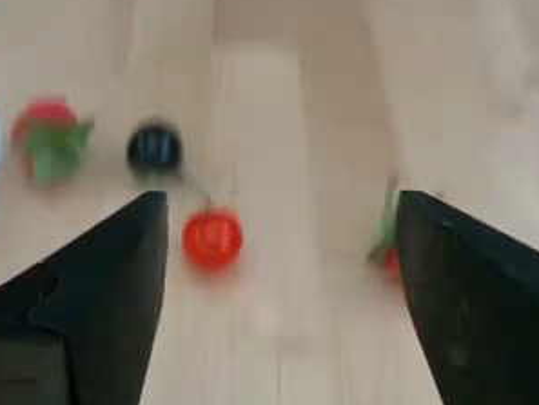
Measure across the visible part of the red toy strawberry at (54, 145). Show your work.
Actual span: about 3.4 cm
Edges: (18, 119), (81, 165)
Span in the image = sqrt((81 - 18)^2 + (165 - 119)^2) = 78 px
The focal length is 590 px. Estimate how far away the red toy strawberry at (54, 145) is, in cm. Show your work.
Depth = focal length * actual span / span in the image = 590 * 3.4 / 78 = 25.7 cm
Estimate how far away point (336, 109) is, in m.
0.308
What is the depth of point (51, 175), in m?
0.270
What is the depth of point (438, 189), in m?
0.279
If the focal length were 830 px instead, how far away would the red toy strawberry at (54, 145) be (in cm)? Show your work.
Depth = focal length * actual span / span in the image = 830 * 3.4 / 78 = 36.2 cm
